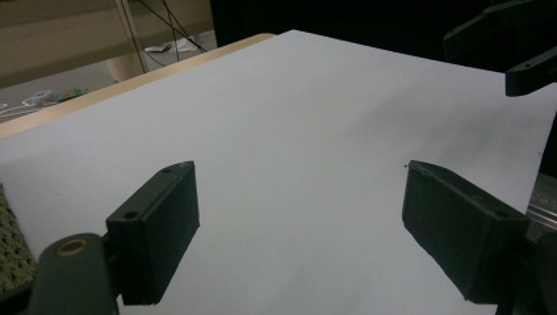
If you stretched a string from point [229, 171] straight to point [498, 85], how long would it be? 43.6 centimeters
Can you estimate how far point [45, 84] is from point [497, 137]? 245.3 centimeters
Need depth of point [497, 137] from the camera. 33.2 centimeters
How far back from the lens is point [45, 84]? 190.0 centimeters
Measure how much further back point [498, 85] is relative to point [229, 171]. 14.0 centimeters
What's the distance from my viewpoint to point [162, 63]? 210.3 centimeters
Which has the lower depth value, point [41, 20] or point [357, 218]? point [357, 218]
